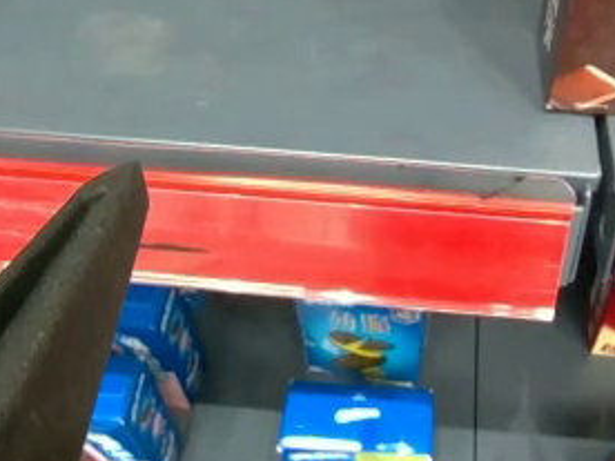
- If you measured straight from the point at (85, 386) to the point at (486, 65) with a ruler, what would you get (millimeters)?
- Around 194 mm
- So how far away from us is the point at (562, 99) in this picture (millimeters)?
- Around 227 mm
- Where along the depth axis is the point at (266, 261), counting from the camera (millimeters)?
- Around 242 mm
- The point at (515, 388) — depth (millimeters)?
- Around 606 mm
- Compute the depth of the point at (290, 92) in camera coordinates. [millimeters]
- Around 251 mm
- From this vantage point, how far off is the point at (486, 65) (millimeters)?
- Around 252 mm
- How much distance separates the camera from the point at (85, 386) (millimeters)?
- Around 101 mm
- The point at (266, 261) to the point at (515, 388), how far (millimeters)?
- Around 429 mm
